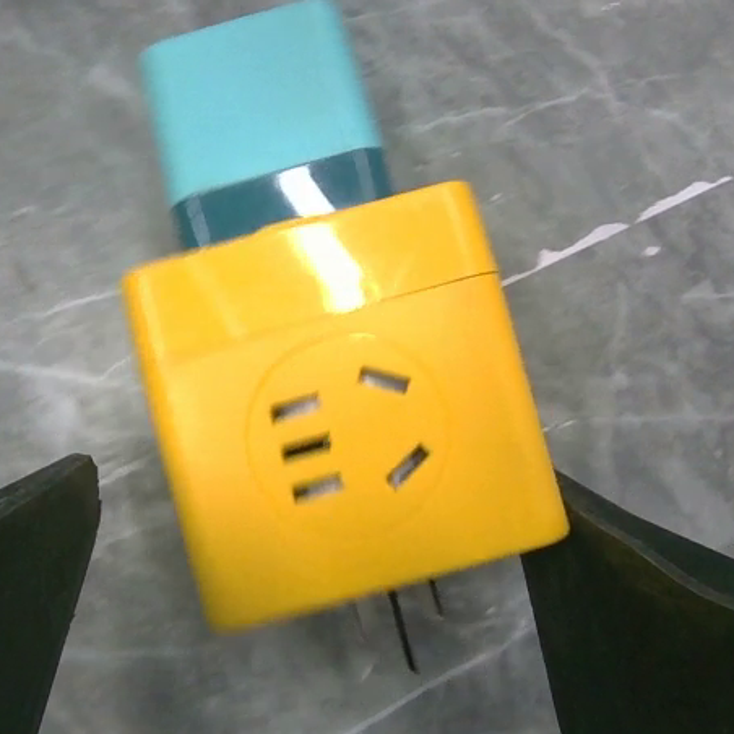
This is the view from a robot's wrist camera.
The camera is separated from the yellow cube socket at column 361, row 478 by 10.1 centimeters.
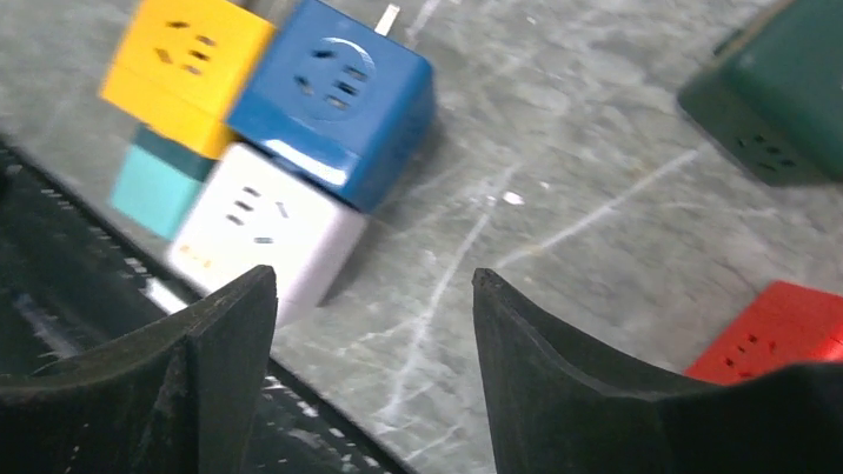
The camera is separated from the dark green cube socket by 16.6 centimeters.
